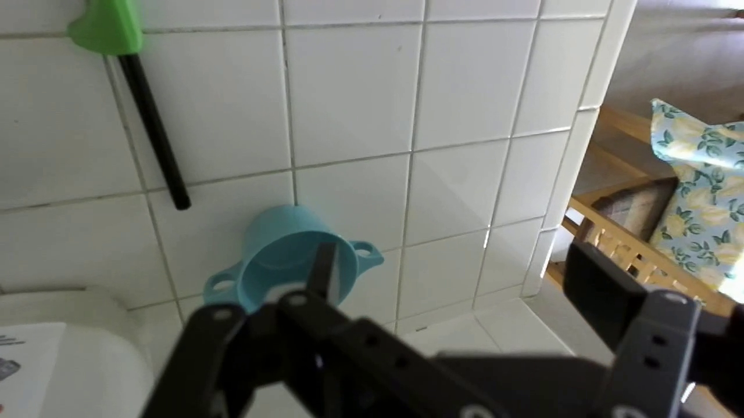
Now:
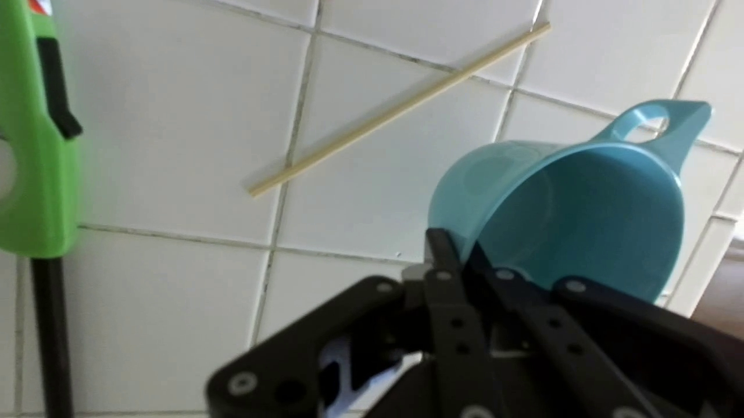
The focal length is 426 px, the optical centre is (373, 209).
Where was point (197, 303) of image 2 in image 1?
[244, 86]
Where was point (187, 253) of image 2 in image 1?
[226, 45]
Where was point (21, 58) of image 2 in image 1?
out of view
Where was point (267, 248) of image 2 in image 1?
[283, 30]
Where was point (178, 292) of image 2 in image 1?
[229, 80]
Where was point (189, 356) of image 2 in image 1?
[250, 131]
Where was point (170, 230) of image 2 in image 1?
[208, 26]
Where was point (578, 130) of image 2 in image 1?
out of view
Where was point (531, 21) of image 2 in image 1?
out of view
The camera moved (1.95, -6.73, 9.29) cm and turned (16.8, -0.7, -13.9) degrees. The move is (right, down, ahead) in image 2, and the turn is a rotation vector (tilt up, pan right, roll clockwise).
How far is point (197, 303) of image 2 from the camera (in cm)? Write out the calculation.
Same point in image 1: (244, 86)
Lens distortion: small
Corrected for the turn = (244, 86) rotated by (-16.8, 0.7, 13.9) degrees = (273, 188)
Disparity in y = 188 - 303 = -115 px
Pixels from centre = 188 - 209 = -21 px
Depth = (focal length × move down - pixels from centre × move ahead) / disparity = (426 × (-6.73) - (-21) × 9.29) / (-115) = (-2866.98 - (-195.09)) / (-115) = -2671.89 / (-115) = 23.2 cm
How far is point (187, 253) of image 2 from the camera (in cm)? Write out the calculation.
Same point in image 1: (226, 45)
Lens distortion: small
Corrected for the turn = (226, 45) rotated by (-16.8, 0.7, 13.9) degrees = (268, 150)
Disparity in y = 150 - 253 = -103 px
Pixels from centre = 150 - 209 = -59 px
Depth = (focal length × move down - pixels from centre × move ahead) / disparity = (426 × (-6.73) - (-59) × 9.29) / (-103) = (-2866.98 - (-548.11)) / (-103) = -2318.87 / (-103) = 22.5 cm
